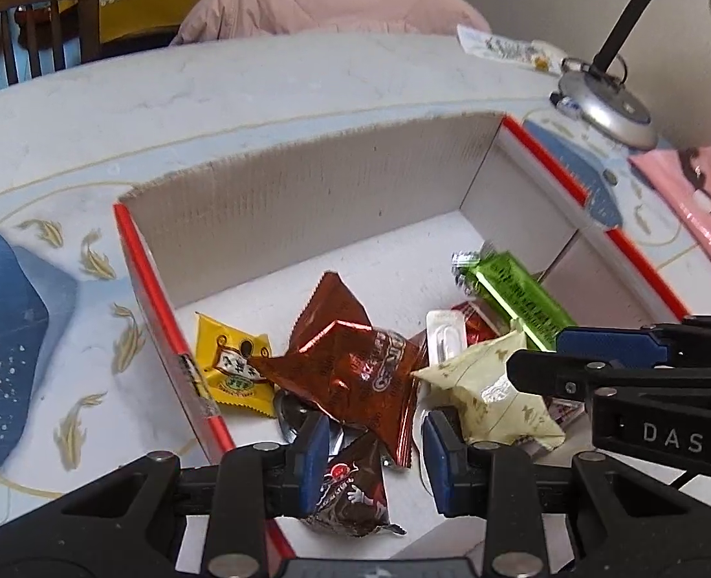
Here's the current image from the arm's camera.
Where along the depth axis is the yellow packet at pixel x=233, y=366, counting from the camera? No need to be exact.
about 258 millimeters
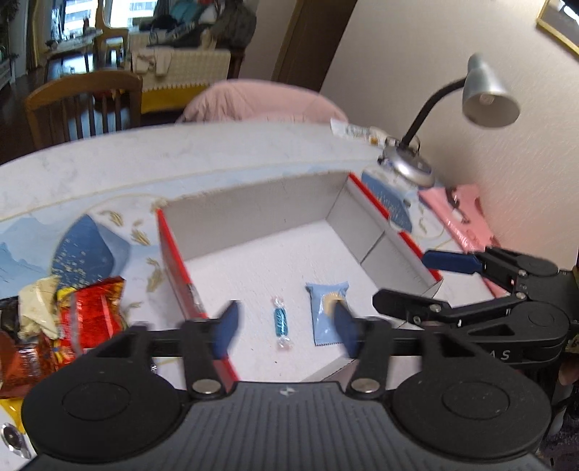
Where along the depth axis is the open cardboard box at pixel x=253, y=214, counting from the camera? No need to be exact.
about 349 millimeters
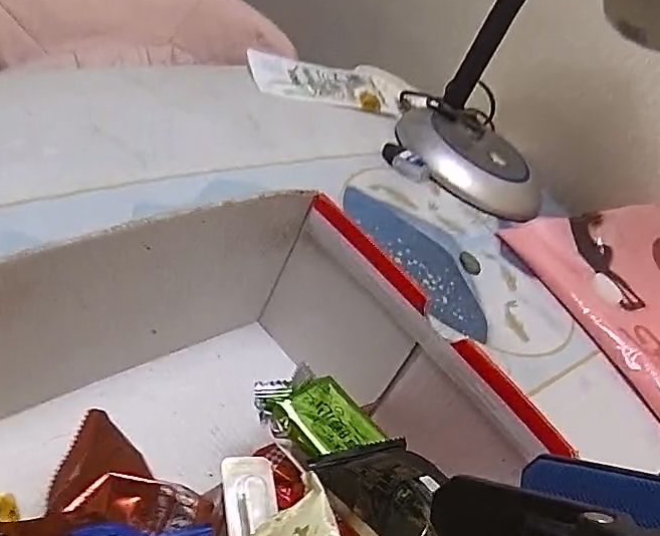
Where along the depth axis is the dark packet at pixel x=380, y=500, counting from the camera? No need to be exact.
about 310 millimeters
